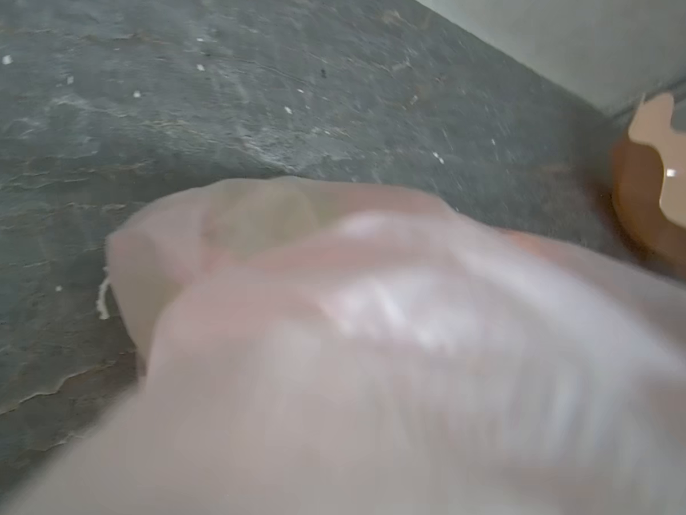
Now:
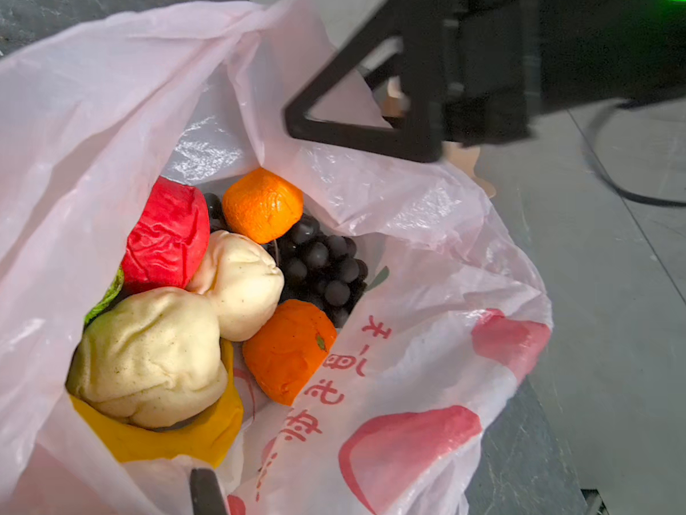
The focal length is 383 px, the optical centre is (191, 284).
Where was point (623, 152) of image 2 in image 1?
out of view
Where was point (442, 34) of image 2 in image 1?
moved
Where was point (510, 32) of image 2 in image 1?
out of view
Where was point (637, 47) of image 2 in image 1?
moved
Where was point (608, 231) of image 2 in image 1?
out of view
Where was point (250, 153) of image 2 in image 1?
hidden
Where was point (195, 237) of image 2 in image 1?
hidden
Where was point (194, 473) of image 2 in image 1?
moved
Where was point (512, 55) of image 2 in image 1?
out of view
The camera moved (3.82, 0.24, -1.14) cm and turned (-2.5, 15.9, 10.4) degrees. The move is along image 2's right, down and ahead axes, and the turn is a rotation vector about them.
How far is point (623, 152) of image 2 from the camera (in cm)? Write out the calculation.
Match in image 1: out of view, so can't triangulate
Depth ≈ 54.8 cm
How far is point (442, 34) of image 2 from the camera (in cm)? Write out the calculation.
Match in image 1: it moved, so can't triangulate
Depth ≈ 14.1 cm
